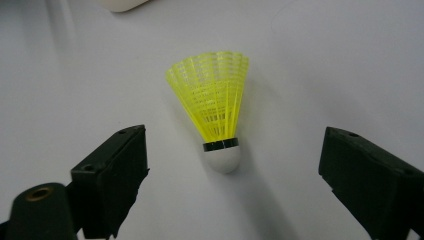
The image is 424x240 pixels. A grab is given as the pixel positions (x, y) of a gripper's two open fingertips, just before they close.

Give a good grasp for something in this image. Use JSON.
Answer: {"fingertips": [[160, 125], [271, 113]]}

